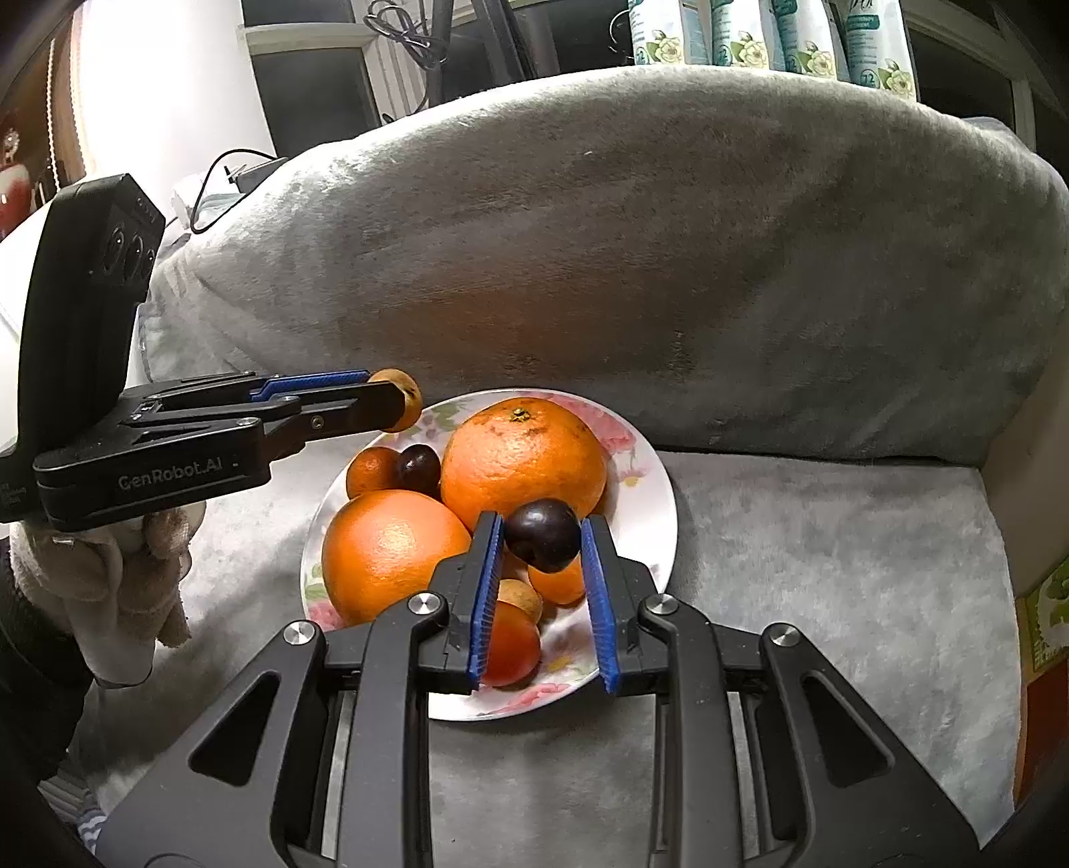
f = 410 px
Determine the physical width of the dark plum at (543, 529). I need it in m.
Approximately 0.023 metres.
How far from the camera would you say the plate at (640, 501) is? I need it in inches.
About 6.8 inches from the camera.
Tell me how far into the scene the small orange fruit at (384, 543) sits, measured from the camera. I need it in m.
0.130 metres from the camera.
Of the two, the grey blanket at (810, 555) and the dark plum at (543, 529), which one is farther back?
Farther: the grey blanket
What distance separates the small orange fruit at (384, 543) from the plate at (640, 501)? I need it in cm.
Roughly 10.6 centimetres in a straight line.
